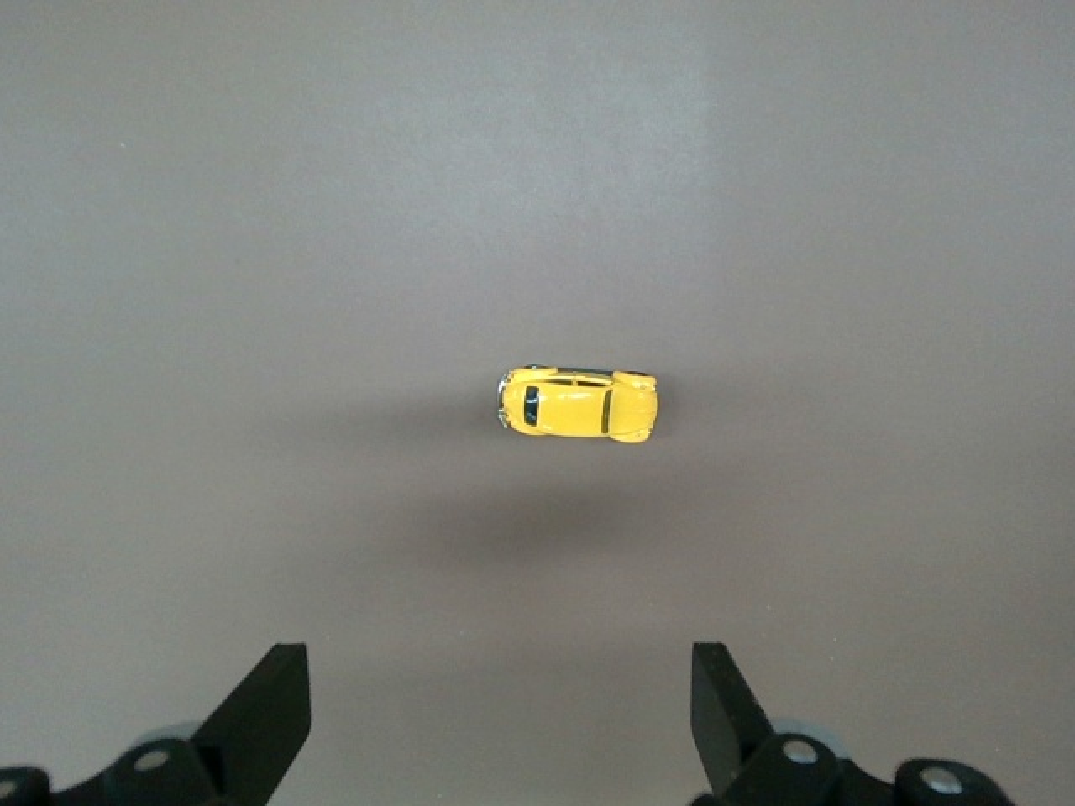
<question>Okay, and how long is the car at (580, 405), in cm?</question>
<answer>10.9 cm</answer>
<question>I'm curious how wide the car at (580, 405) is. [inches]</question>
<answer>1.8 in</answer>
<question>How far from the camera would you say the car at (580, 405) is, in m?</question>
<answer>0.426 m</answer>
